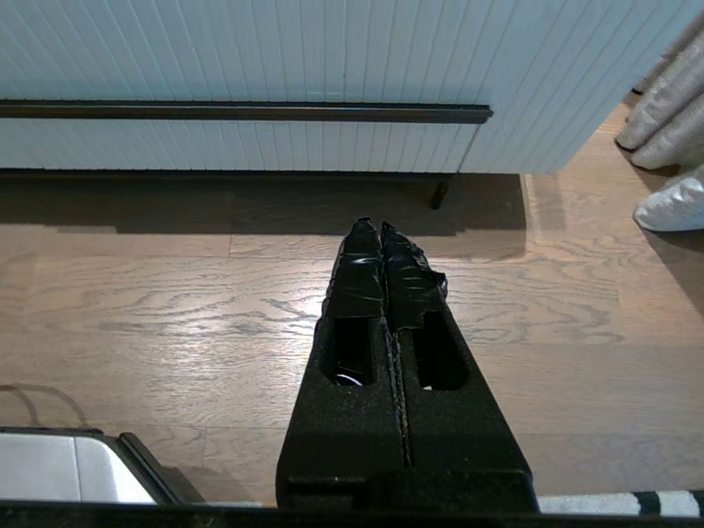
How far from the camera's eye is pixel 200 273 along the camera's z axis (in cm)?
74.0

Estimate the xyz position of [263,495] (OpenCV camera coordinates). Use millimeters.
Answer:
(-120, 311, 627)

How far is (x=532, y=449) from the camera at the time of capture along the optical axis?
2.159 ft

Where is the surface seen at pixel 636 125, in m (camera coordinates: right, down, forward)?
(0.479, -0.233, 0.810)

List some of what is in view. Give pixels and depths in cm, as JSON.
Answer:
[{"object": "drawer handle", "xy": [226, 111], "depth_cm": 52.8}]

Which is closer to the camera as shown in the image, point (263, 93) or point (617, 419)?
point (263, 93)

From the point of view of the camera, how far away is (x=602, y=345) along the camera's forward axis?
0.727m

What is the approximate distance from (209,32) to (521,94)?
0.338m

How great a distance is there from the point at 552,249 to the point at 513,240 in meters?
0.064

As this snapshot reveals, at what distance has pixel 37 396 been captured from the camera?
2.176ft

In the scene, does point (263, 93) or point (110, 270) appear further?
point (110, 270)

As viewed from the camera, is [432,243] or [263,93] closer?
[263,93]

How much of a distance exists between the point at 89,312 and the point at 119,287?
0.187 ft

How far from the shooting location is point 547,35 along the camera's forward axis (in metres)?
0.454

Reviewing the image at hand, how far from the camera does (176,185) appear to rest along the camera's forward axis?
2.604ft

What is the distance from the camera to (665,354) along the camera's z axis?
72.6 centimetres

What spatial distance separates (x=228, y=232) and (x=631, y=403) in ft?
2.171

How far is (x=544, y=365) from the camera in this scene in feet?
2.330
